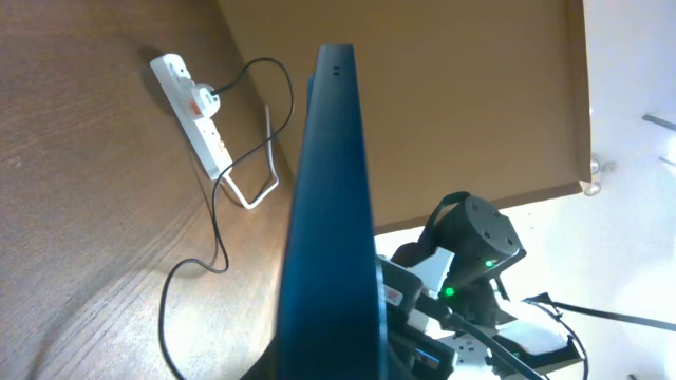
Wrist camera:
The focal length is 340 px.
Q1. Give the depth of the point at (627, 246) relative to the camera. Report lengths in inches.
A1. approx. 110.4 inches

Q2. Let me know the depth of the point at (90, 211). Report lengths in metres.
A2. approx. 0.349 metres

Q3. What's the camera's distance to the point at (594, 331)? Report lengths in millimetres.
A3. approx. 3092 millimetres

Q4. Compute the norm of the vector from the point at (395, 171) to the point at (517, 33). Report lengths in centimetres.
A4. approx. 44.9 centimetres

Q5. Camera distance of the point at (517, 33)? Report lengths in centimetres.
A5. approx. 79.0 centimetres

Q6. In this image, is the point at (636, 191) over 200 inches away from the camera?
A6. no

